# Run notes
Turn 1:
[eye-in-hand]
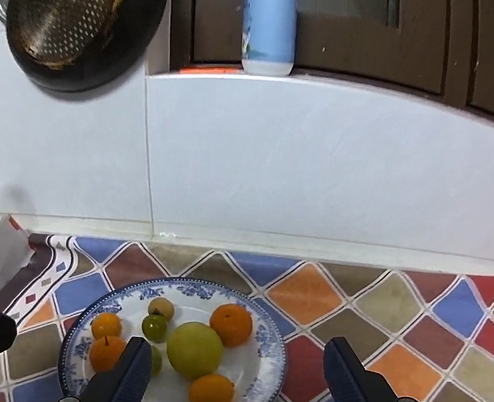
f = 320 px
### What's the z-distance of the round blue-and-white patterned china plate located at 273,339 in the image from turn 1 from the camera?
28.8cm, roughly.

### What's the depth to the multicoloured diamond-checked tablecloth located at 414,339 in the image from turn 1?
30.4cm from the camera.

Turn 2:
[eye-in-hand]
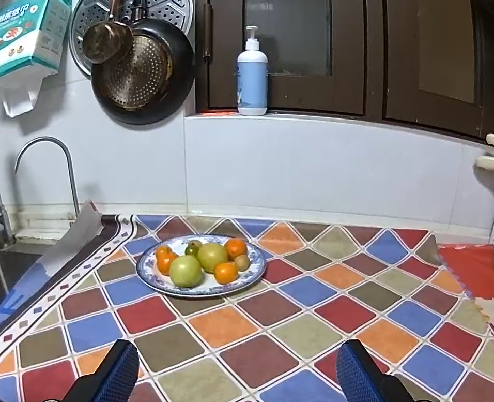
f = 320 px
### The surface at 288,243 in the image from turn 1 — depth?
Around 38.8cm.

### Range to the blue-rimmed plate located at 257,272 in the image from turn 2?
It's about 50.0cm away.

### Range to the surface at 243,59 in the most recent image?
Somewhere near 58.7cm.

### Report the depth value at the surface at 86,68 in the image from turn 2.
Around 60.4cm.

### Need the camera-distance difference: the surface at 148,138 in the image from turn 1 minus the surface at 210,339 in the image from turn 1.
11.5cm.

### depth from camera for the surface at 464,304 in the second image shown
Somewhere near 41.3cm.

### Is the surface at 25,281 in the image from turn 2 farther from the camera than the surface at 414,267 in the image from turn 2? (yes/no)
no

